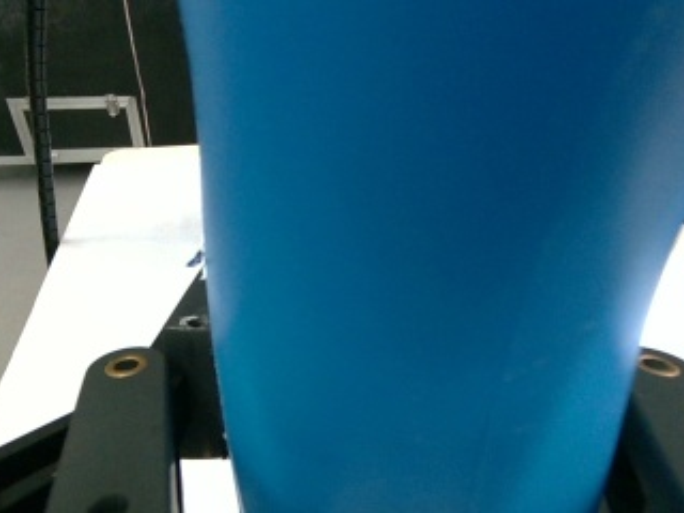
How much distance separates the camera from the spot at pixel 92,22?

I'd estimate 151.3 cm.

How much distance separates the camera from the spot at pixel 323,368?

I'd estimate 5.6 cm.

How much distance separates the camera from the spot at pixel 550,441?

I'd estimate 5.9 cm.

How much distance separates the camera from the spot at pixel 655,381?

I'd estimate 7.3 cm.

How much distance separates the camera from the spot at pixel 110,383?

I'd estimate 6.9 cm.

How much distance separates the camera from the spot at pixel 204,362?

I'd estimate 8.0 cm.

